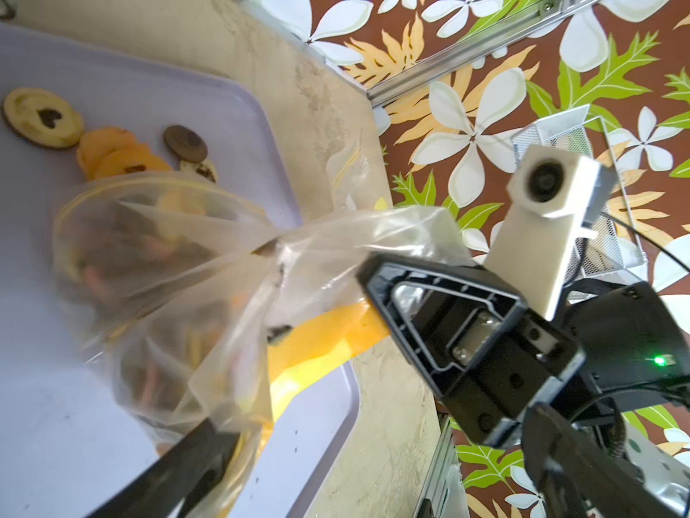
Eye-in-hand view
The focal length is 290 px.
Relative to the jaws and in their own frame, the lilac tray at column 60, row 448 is 0.170 m to the left, 0.065 m down and 0.031 m forward.
